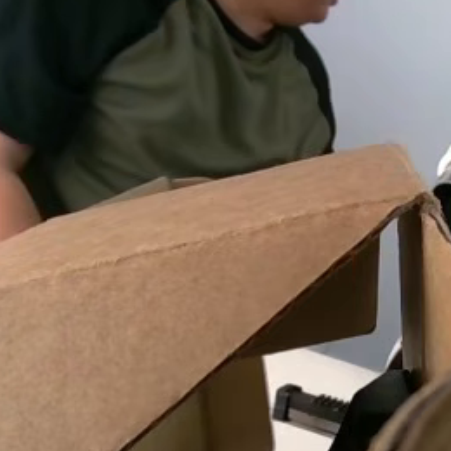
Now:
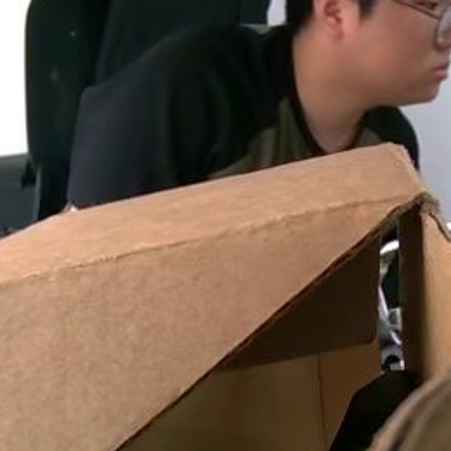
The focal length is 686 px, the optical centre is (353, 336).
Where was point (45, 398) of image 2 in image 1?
on the gripper
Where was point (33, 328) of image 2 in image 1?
on the gripper
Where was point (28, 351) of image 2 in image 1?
on the gripper
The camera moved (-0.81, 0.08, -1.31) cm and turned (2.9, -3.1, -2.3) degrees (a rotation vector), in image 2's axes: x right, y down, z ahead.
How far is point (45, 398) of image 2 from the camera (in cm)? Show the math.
In image 1: it moves with the camera, so can't triangulate
Depth ≈ 6.1 cm
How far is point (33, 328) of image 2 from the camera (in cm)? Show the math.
In image 1: it moves with the camera, so can't triangulate
Depth ≈ 6.5 cm
